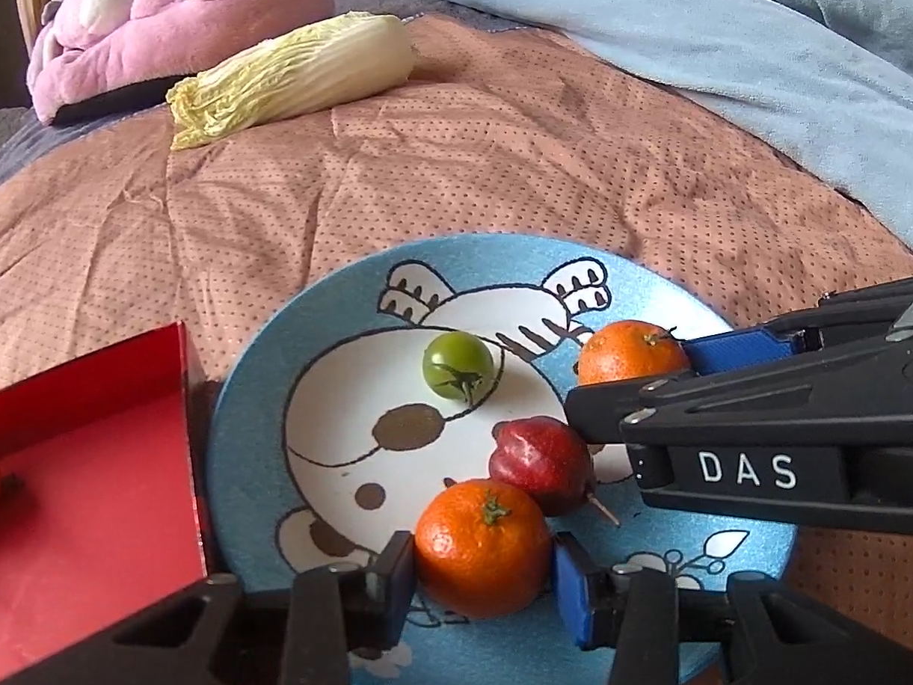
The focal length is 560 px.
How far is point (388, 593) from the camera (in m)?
0.11
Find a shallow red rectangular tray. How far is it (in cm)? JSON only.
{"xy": [103, 528], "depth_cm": 17.0}
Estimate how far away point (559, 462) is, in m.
0.17
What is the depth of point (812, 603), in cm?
7.8
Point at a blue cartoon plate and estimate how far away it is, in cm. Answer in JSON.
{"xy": [311, 480], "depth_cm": 19.0}
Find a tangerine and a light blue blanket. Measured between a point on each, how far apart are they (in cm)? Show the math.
Tangerine: at (481, 538), depth ≈ 13.7 cm
Light blue blanket: at (872, 65), depth ≈ 30.4 cm
Offset across the image ≈ 45.1 cm
Depth offset = 30.4 - 13.7 = 16.7 cm
Total distance = √(offset across the image² + depth offset²) = √(45.1² + 16.7²) = 48.1 cm
